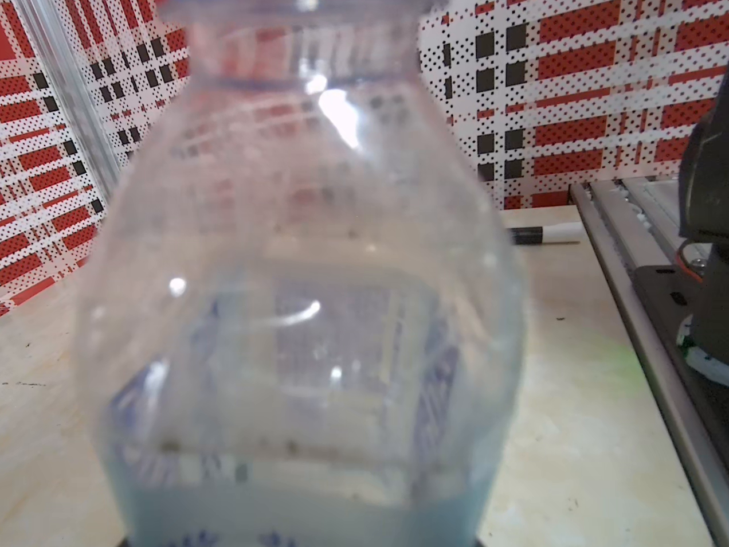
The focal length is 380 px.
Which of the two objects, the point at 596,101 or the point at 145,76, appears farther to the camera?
the point at 145,76

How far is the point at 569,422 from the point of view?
0.752 ft

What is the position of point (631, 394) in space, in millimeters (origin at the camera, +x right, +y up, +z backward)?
(145, -64, -243)

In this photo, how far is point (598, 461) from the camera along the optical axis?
0.21 metres

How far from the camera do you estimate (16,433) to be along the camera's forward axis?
0.876 ft

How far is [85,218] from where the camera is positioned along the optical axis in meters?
0.63

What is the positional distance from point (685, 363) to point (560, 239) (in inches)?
6.63

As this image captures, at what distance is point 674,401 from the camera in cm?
23.6

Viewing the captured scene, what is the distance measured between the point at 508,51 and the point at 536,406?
37.9 cm

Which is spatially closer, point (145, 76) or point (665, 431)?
point (665, 431)

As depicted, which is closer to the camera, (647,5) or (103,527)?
(103,527)

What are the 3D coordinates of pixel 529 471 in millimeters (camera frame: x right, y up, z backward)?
(79, -92, -207)

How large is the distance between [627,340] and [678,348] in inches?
1.06

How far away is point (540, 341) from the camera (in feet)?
0.94

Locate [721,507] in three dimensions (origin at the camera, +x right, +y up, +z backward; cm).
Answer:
(14.6, -9.2, -18.7)

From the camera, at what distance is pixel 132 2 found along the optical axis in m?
0.52

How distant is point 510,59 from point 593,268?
24.6 cm

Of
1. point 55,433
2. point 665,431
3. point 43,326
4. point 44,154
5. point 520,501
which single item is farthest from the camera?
point 44,154

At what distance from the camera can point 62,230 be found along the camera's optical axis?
58.9 cm

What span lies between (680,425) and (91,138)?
81.4cm

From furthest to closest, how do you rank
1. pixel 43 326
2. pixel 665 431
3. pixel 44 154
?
pixel 44 154
pixel 43 326
pixel 665 431

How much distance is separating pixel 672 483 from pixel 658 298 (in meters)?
0.14

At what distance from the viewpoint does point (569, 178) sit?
1.684 feet
